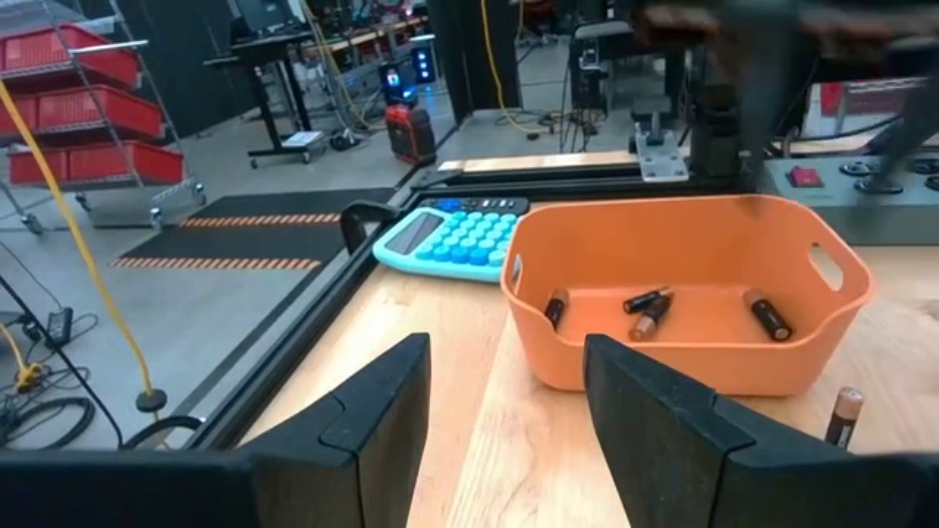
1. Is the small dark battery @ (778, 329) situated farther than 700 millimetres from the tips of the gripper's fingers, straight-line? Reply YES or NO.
NO.
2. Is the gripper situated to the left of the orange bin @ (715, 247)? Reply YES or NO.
YES.
